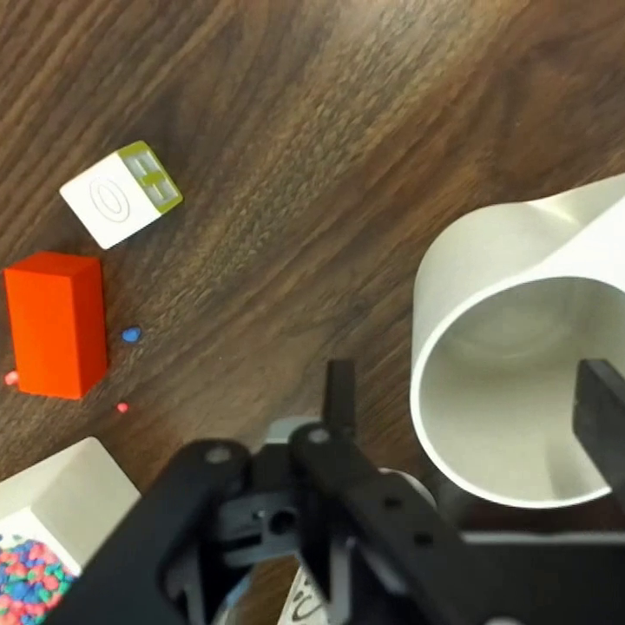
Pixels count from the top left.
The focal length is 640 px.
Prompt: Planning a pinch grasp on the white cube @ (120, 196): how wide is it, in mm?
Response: 42mm

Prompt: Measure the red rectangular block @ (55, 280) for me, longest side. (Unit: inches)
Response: 2.7in

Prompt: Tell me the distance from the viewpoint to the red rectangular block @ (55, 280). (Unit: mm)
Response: 278mm

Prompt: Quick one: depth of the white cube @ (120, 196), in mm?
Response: 261mm

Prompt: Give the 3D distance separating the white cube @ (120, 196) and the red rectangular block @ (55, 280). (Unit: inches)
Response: 2.0in

